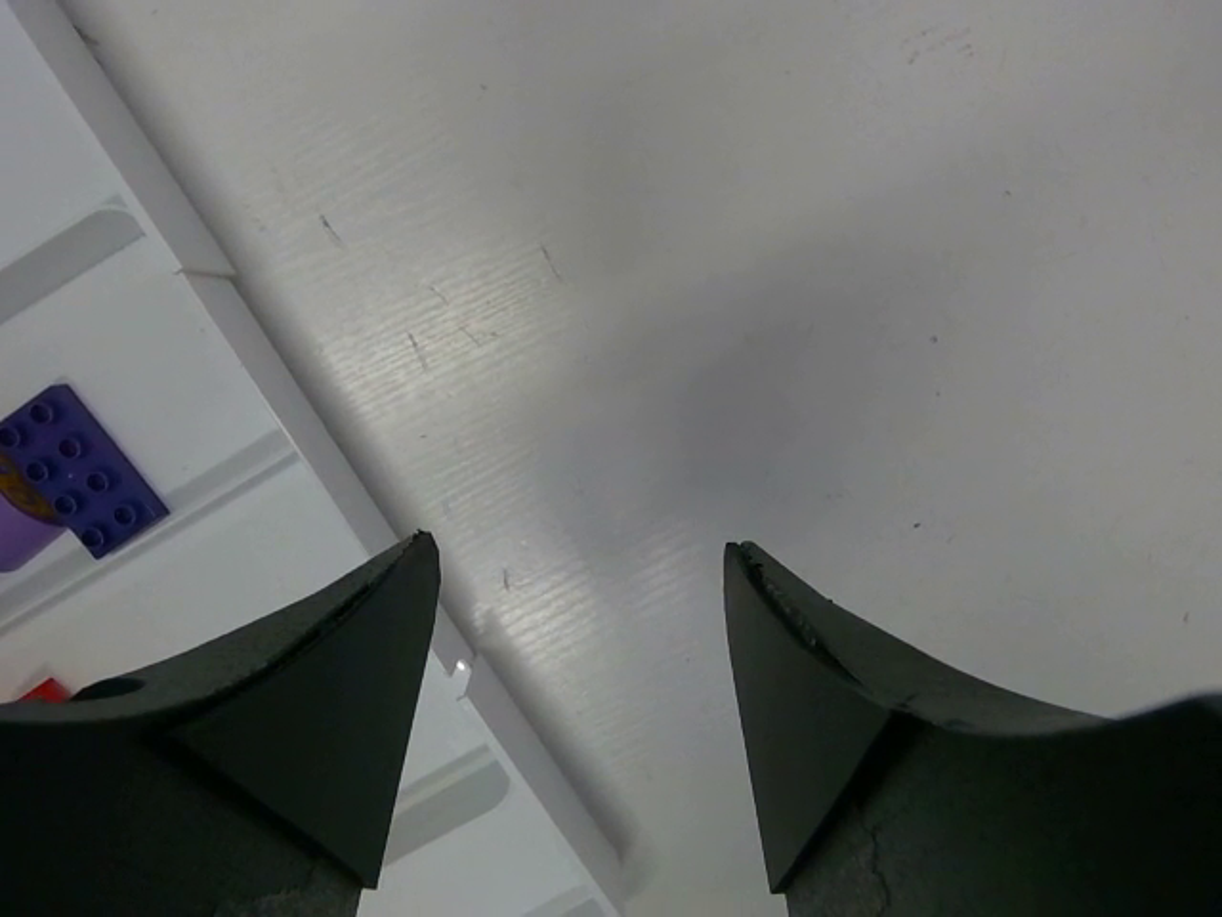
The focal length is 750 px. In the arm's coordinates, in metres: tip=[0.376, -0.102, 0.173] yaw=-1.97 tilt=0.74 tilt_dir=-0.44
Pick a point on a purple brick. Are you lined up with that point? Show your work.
Purple brick: pixel (62, 449)
Where the gripper would land if lowered straight down: (584, 451)
Error right in the image ≈ -0.205 m
Error up in the image ≈ 0.002 m
Image right, in the arm's axes = (cos(yaw), sin(yaw)) = (cos(-1.97), sin(-1.97)) = (-0.389, -0.921)
Image up, in the arm's axes = (-sin(yaw), cos(yaw)) = (0.921, -0.389)
Move = error right × image right + error up × image up = -0.205 × (-0.389, -0.921) + 0.002 × (0.921, -0.389) = (0.082, 0.188) m
New position = tip + move = (0.376, -0.102) + (0.082, 0.188) = (0.458, 0.086) m
Length of the move = √(0.082² + 0.188²) = 0.205 m
Lined up (within 0.02 m)? 0.205 ≥ 0.02, so no
